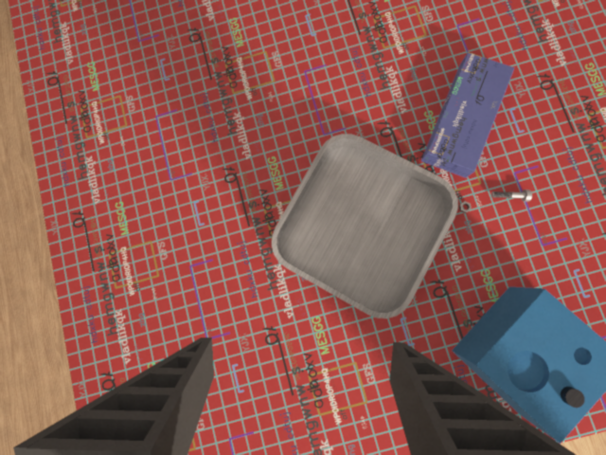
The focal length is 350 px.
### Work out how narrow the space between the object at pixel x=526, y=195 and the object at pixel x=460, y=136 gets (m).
0.028

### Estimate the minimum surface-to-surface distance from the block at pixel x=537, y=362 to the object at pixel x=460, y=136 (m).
0.114

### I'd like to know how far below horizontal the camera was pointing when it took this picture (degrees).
81

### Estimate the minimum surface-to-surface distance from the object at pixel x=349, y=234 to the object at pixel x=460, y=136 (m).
0.016

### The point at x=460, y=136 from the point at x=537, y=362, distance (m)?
0.208

